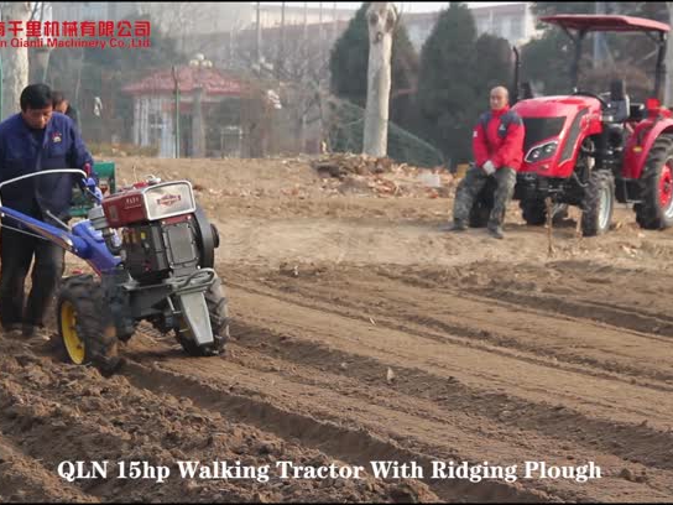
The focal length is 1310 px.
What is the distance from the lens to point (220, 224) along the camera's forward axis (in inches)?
607

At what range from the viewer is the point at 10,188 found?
920 centimetres

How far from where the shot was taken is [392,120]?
3904 cm

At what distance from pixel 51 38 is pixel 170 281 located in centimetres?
1624

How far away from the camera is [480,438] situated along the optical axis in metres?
6.67

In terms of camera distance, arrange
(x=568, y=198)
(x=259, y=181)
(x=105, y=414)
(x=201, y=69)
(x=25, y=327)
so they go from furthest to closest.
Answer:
(x=201, y=69) > (x=259, y=181) > (x=568, y=198) > (x=25, y=327) > (x=105, y=414)

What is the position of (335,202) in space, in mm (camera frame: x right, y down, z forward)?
(-9, -707, 18438)

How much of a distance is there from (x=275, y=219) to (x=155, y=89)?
11.5 metres

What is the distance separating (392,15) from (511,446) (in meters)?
20.6

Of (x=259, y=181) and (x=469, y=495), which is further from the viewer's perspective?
(x=259, y=181)

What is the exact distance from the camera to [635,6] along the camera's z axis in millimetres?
40960

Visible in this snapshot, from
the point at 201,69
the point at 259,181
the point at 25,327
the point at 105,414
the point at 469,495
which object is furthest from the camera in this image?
the point at 201,69

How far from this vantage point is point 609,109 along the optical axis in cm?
1591

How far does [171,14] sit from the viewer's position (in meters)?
66.5

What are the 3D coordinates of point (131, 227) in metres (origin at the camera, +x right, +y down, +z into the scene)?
(-1.31, -0.16, 8.35)

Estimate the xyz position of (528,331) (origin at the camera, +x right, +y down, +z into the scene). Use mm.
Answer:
(1453, 593, 9876)

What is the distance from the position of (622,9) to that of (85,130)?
21.2 meters

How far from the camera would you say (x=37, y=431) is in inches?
269

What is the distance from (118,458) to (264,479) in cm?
83

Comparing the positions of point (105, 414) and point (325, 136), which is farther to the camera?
point (325, 136)

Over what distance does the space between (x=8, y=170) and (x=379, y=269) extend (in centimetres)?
469

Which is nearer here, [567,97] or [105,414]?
[105,414]

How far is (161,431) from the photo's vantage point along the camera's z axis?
661 cm
